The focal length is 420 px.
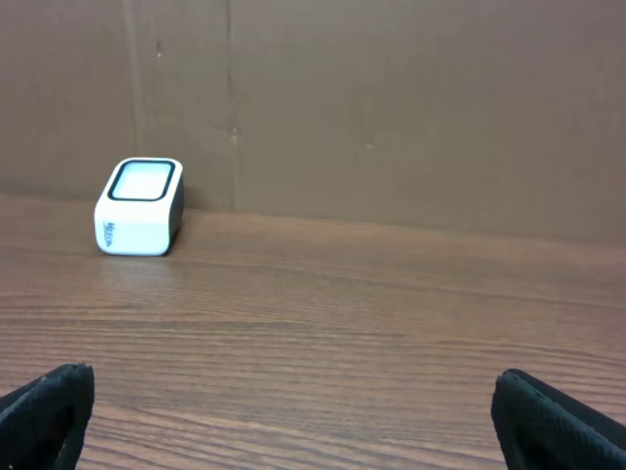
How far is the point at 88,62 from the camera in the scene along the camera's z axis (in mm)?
576

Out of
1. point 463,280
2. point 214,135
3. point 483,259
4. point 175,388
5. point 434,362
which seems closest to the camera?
point 175,388

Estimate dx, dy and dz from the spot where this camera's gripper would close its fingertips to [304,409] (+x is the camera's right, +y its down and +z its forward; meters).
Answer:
(-0.002, 0.095, 0.220)

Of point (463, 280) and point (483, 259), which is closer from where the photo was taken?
point (463, 280)

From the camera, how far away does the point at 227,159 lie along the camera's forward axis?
61.5cm

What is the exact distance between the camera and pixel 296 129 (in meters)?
0.587

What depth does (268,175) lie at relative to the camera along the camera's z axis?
2.030 feet

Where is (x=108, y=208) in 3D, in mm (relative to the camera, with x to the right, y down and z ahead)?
(-240, -31, 484)

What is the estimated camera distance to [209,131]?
60.0 centimetres

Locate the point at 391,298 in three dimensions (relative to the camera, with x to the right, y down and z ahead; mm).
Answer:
(83, 67, 456)

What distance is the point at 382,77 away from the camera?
21.55 inches

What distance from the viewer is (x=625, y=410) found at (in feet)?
1.097

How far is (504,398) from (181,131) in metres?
0.591

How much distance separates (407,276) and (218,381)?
0.257 meters

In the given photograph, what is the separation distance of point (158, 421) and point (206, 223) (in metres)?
0.342

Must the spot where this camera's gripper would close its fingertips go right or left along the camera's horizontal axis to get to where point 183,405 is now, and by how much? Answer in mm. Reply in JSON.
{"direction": "left", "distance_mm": 92}

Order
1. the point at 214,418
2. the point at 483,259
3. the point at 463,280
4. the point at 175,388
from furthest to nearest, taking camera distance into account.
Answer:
the point at 483,259 > the point at 463,280 > the point at 175,388 > the point at 214,418

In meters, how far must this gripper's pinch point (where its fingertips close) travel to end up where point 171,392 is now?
0.263

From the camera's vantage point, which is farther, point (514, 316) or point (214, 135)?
point (214, 135)

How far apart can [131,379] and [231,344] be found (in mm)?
87

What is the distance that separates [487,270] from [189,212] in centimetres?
42.3

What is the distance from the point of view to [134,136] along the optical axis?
615 mm

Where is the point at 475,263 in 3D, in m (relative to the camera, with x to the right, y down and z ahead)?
(0.202, 0.035, 0.537)

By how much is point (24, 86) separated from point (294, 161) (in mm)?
417

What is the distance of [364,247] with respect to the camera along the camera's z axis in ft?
1.832

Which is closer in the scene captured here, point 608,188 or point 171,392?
point 171,392

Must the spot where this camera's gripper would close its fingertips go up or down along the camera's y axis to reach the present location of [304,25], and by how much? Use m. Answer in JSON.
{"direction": "up", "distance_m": 0.298}
